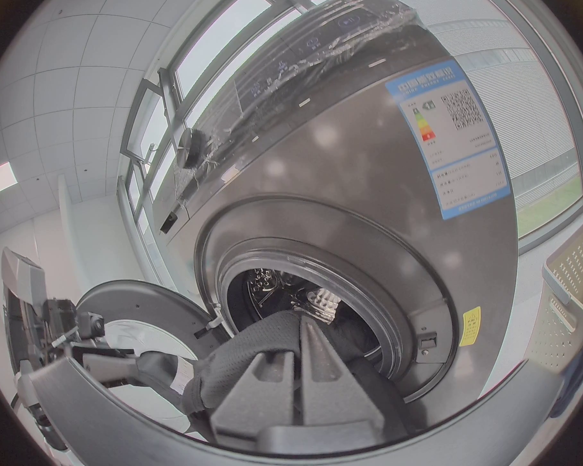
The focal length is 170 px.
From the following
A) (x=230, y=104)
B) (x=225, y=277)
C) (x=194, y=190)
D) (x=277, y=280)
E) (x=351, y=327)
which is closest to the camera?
(x=230, y=104)

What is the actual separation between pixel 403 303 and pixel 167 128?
7.026 feet

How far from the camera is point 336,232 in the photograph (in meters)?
0.152

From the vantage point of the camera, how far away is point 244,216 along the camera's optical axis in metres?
0.203

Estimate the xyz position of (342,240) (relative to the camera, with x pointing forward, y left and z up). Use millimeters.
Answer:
(152, -48, -7)

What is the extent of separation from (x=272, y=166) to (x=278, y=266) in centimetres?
11.3

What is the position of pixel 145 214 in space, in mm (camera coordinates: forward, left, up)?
(2290, 2523, 303)

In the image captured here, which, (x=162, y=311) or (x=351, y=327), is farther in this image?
(x=351, y=327)

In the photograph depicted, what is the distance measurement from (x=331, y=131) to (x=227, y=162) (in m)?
0.122

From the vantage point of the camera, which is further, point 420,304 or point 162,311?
point 162,311

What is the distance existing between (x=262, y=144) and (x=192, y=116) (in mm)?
1754

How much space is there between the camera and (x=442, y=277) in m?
0.109

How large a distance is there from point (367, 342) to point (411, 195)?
1.399 feet

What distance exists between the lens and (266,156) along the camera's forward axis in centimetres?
15.5

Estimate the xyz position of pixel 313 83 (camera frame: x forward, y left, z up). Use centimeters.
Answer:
(10.8, -1.8, 12.4)

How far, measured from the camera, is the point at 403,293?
5.40 inches

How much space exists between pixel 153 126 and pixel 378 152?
2463mm

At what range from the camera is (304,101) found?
11.8cm

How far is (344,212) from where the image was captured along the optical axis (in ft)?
0.458

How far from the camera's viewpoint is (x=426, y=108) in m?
0.080

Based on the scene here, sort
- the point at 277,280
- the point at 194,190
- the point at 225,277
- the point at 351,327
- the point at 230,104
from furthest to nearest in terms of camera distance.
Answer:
the point at 277,280, the point at 351,327, the point at 225,277, the point at 194,190, the point at 230,104

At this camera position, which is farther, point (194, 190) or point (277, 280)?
point (277, 280)

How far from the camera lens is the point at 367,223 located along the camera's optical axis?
0.132m
